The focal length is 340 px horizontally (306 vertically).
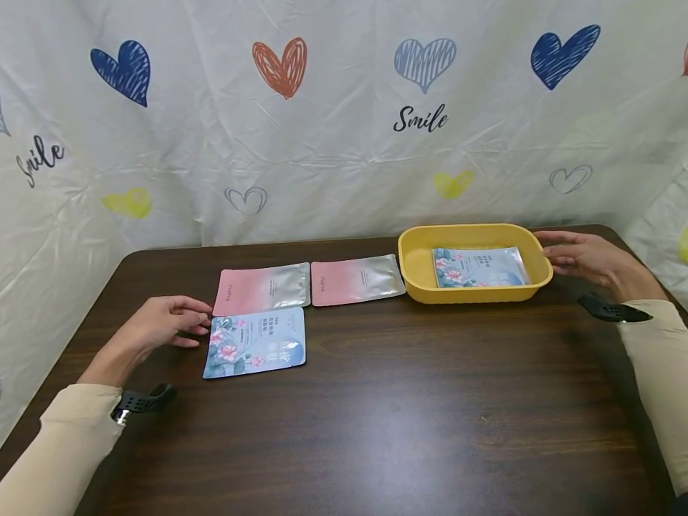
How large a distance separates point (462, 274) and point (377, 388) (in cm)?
26.3

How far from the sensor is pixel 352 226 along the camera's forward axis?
70.3 centimetres

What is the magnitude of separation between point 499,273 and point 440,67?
376 millimetres

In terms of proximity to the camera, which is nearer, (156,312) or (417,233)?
(156,312)

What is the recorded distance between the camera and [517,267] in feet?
1.924

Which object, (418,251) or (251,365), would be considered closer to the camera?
(251,365)

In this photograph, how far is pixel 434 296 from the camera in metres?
0.552

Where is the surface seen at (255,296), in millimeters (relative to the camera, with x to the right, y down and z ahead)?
(-155, 75, 614)

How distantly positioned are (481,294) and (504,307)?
2.24 inches

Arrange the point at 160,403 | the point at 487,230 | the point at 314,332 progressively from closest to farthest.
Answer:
the point at 160,403 < the point at 314,332 < the point at 487,230

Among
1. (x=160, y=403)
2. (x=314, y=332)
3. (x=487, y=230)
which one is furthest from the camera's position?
(x=487, y=230)

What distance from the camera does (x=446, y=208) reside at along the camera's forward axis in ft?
2.225

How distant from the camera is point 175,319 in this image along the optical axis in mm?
505

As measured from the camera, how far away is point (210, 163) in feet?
1.919

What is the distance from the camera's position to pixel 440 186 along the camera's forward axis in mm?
629

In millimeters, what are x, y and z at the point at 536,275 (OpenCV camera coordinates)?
(333, 33, 558)

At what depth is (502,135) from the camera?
0.546m

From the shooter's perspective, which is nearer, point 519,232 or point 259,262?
point 519,232

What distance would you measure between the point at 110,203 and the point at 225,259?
0.730ft

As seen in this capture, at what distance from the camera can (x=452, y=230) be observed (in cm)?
62.2

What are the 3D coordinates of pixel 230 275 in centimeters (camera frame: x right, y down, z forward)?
(-21.2, 3.6, 65.2)

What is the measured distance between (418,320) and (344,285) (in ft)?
0.483

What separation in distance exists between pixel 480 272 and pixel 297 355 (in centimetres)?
34.9
